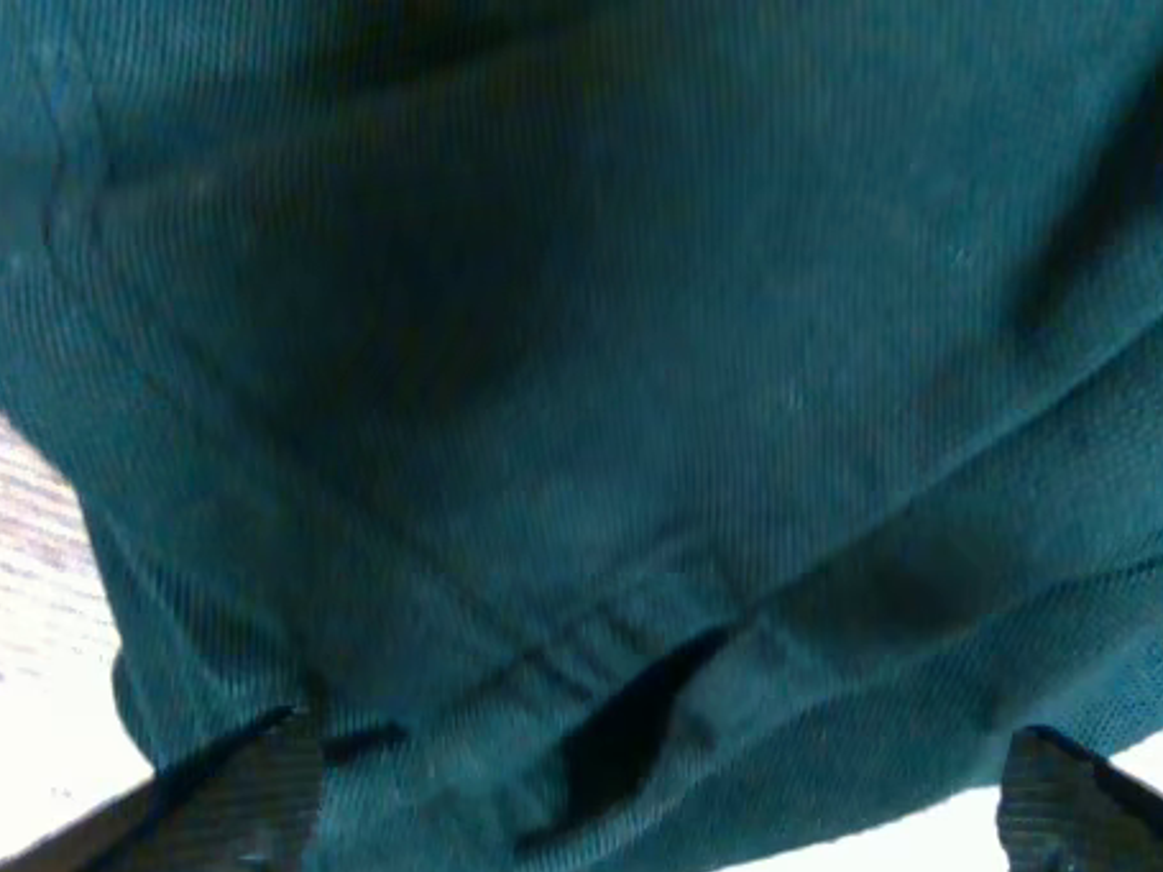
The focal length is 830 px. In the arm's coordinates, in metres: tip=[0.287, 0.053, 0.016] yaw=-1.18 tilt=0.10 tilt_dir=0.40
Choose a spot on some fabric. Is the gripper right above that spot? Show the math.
Fabric: at (719, 397)
Where the gripper would land: (661, 708)
Offset right in the image ~ 0.007 m
Offset up in the image ~ 0.039 m
Image right, in the arm's axes = (cos(yaw), sin(yaw)) = (cos(-1.18), sin(-1.18)) = (0.381, -0.925)
Image up, in the arm's axes = (-sin(yaw), cos(yaw)) = (0.925, 0.381)
Move = offset right * image right + offset up * image up = 0.007 * (0.381, -0.925) + 0.039 * (0.925, 0.381) = (0.039, 0.008) m
New position = tip + move = (0.287, 0.053) + (0.039, 0.008) = (0.326, 0.061) m
Length of the move = sqrt(0.039**2 + 0.008**2) = 0.040 m
Lined up (within 0.02 m)? 0.040 >= 0.02, so no
